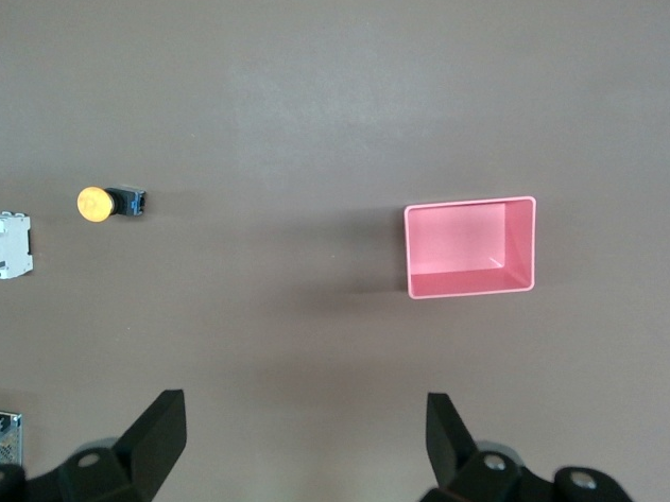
Looking at point (641, 371) and point (359, 16), the camera sits closer to point (359, 16).
Point (422, 261) has a depth from the camera of 53.4 cm.
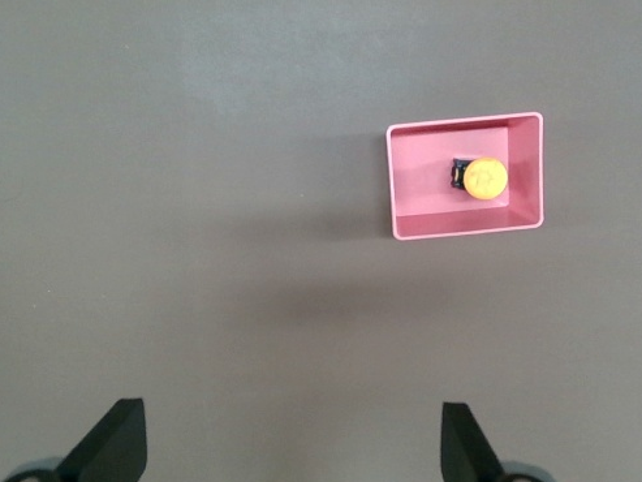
Point (98, 103) has a depth from the camera of 52.1 cm.
